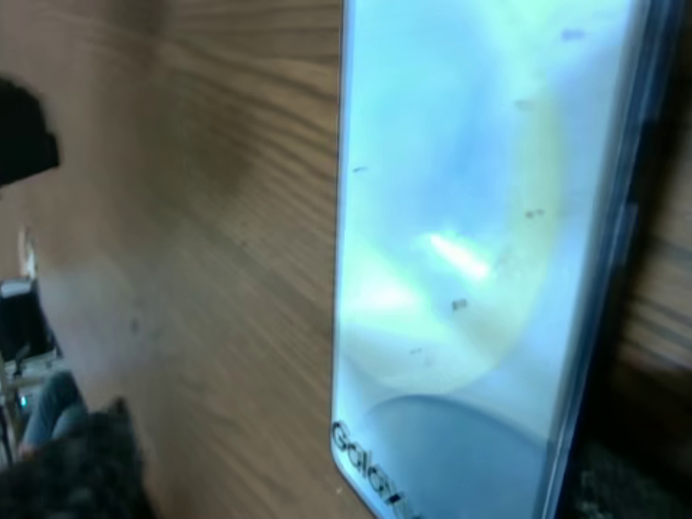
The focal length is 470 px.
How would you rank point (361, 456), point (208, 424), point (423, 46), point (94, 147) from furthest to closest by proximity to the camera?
1. point (94, 147)
2. point (208, 424)
3. point (361, 456)
4. point (423, 46)

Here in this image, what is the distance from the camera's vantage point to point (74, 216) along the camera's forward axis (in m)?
0.414

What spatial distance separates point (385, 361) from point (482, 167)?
0.056 meters

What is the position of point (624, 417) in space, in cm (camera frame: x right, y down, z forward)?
(5.2, 3.0, 8.6)

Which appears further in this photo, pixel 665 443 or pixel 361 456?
pixel 361 456

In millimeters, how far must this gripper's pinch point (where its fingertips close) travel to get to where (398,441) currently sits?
32

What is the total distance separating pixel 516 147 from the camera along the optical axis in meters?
0.084

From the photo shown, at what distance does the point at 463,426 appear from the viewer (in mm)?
104

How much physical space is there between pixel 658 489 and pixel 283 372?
0.444 ft

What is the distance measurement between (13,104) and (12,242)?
584mm

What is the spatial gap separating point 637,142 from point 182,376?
0.844 feet

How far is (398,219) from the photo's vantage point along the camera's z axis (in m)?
0.110

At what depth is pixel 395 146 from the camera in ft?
0.352

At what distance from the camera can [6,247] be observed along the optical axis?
0.666 m

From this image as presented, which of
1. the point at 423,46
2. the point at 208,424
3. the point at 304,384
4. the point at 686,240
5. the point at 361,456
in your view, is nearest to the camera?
the point at 686,240

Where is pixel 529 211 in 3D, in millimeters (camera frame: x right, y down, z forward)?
(33, -9, 84)

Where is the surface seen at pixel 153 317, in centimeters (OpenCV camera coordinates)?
(-11.9, 3.6, 29.2)

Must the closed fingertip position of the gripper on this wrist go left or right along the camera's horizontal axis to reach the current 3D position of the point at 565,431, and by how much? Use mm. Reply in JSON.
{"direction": "right", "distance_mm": 40}

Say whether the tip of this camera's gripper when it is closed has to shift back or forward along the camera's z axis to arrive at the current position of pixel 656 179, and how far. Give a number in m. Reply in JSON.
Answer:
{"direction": "back", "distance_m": 0.020}

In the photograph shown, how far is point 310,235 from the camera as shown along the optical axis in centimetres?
15.2

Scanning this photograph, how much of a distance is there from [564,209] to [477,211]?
0.018m

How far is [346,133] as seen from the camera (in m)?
0.120

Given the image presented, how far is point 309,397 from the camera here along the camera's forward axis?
0.170 m

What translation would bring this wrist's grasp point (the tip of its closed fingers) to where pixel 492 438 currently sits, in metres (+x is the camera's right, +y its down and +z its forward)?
(0.029, 0.004, 0.004)

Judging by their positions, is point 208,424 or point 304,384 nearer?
point 304,384

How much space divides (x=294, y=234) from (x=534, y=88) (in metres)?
0.095

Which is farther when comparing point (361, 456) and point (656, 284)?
point (361, 456)
